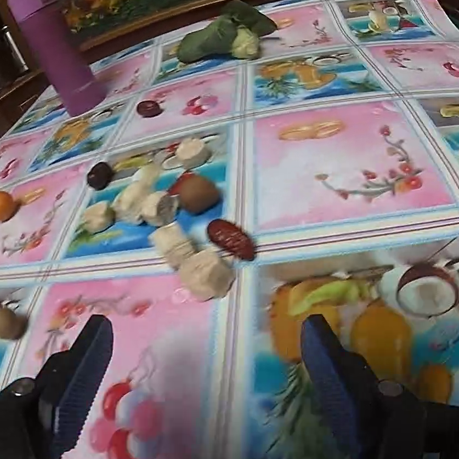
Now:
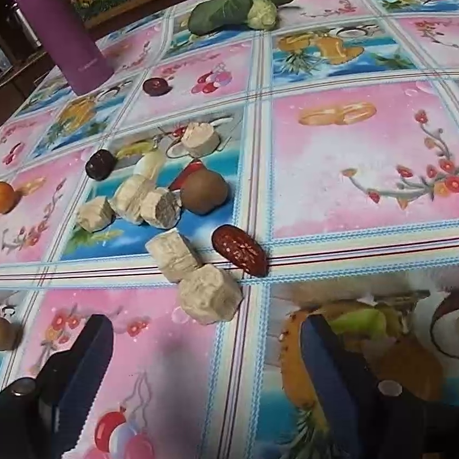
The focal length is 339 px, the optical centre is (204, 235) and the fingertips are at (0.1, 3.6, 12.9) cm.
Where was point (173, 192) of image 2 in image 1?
[170, 196]
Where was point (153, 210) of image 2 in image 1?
[154, 209]
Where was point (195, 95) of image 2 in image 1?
[185, 116]
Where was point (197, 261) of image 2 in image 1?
[194, 248]
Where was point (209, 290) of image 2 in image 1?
[206, 269]
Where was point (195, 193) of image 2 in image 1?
[189, 197]
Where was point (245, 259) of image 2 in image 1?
[236, 245]
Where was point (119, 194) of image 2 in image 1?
[121, 197]
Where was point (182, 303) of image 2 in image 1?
[182, 282]
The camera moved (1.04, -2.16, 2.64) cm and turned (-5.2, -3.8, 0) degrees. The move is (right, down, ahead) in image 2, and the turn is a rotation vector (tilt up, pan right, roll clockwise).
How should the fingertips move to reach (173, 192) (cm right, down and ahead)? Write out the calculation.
In image 1: (170, 196)
Lens distortion: small
Corrected for the turn = (170, 196) rotated by (5.2, 3.8, 0) degrees = (192, 165)
Shift in y = 165 - 192 = -27 px
Pixels from centre = 165 - 235 = -70 px
Depth = (focal length * move down - pixels from centre * move ahead) / shift = (339 * (-2.16) - (-70) * 2.64) / (-27) = (-732.24 - (-184.8)) / (-27) = -547.44 / (-27) = 20.3 cm
Right of the camera = (x - centre x) * depth / focal length = (173 - 204) * 20.3 / 339 = -1.9 cm
Down from the camera = (y - centre y) * depth / focal length = (192 - 235) * 20.3 / 339 = -2.6 cm
Offset = (right, down, depth) - fingertips = (-1.9, -2.6, 20.3) - (0.1, 3.6, 12.9) = (-2.0, -6.2, 7.4) cm
Would the fingertips close on that exact spot? no
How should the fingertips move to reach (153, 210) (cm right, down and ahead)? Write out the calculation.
In image 1: (154, 209)
Lens distortion: small
Corrected for the turn = (154, 209) rotated by (5.2, 3.8, 0) degrees = (176, 178)
Shift in y = 178 - 210 = -32 px
Pixels from centre = 178 - 235 = -57 px
Depth = (focal length * move down - pixels from centre * move ahead) / shift = (339 * (-2.16) - (-57) * 2.64) / (-32) = (-732.24 - (-150.48)) / (-32) = -581.76 / (-32) = 18.2 cm
Right of the camera = (x - centre x) * depth / focal length = (153 - 204) * 18.2 / 339 = -2.7 cm
Down from the camera = (y - centre y) * depth / focal length = (210 - 235) * 18.2 / 339 = -1.3 cm
Offset = (right, down, depth) - fingertips = (-2.7, -1.3, 18.2) - (0.1, 3.6, 12.9) = (-2.8, -4.9, 5.3) cm
Would the fingertips close on that exact spot? no
